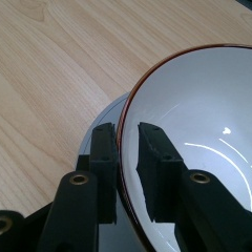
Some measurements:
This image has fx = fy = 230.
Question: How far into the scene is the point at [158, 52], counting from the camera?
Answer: ~208mm

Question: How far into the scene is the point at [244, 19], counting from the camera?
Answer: ~245mm

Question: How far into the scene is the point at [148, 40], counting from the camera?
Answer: ~213mm

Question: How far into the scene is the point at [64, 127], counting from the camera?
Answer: ~161mm

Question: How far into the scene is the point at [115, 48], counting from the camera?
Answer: ~203mm

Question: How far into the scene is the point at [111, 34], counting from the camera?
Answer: ~211mm

